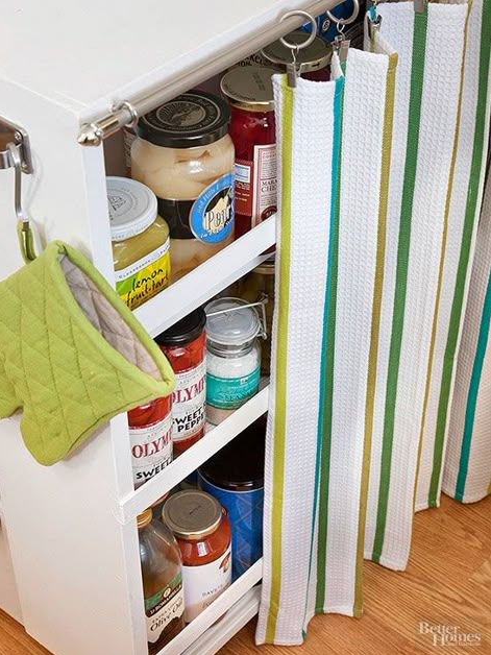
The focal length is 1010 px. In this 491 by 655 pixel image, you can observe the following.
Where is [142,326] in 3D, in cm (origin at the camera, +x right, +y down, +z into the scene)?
(-9, 0, 90)

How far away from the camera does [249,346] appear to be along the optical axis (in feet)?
4.06

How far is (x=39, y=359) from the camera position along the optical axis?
957 mm

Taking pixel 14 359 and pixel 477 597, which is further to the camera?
pixel 477 597

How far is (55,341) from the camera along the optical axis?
0.93m

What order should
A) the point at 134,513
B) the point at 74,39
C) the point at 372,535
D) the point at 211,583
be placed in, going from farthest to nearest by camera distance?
the point at 372,535
the point at 211,583
the point at 134,513
the point at 74,39

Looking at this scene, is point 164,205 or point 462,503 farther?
point 462,503

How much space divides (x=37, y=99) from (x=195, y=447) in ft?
1.59

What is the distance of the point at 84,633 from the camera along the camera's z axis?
1.33 metres

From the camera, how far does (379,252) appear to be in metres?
1.20

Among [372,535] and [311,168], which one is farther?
[372,535]

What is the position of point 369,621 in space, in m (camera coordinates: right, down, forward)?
(0.19, 0.45, 1.55)

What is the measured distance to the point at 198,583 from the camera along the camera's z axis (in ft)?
4.43

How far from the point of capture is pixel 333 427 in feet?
4.42

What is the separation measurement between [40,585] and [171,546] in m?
0.20

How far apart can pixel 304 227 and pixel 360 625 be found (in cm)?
72

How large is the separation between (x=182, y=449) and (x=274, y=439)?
126 millimetres

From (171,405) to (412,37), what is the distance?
0.49 meters

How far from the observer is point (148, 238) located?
3.27ft

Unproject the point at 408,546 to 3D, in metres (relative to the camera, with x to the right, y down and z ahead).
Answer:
(0.26, 0.34, 1.59)

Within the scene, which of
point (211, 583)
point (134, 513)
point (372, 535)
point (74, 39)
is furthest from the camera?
point (372, 535)

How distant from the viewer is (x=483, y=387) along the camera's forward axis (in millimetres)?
1595

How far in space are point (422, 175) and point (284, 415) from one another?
0.34 metres
